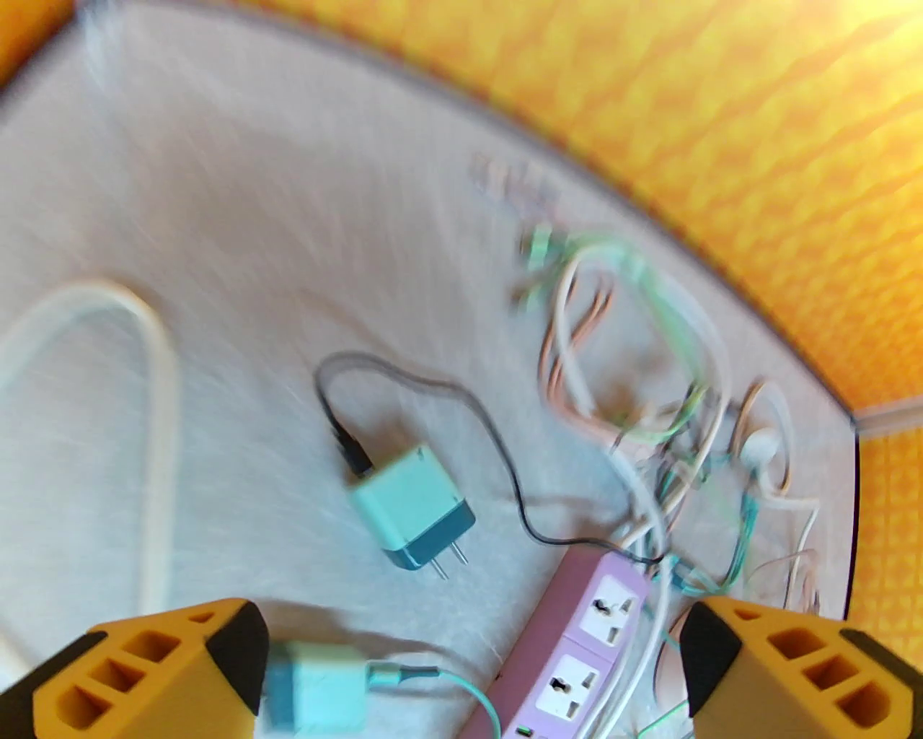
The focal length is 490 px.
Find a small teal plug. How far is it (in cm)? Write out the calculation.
Pixel: (411, 506)
Endpoints: (379, 544), (459, 492)
Size in the image = √((459 − 379)² + (544 − 492)²) = 95 px
Physical size ≈ 4.2 cm
Depth = focal length × physical size / size in the image = 490 × 4.2 / 95 = 21.7 cm
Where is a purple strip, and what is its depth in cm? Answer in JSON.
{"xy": [584, 636], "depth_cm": 22.4}
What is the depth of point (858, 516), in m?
0.609
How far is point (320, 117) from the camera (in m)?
0.246
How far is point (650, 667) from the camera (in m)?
0.283
